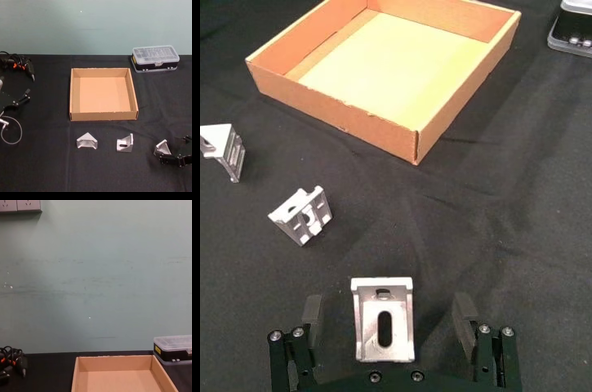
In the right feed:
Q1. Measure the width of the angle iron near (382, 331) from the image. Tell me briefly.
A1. The angle iron near (382, 331): about 1.3 inches.

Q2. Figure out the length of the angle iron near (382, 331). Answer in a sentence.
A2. That's around 2.0 inches.

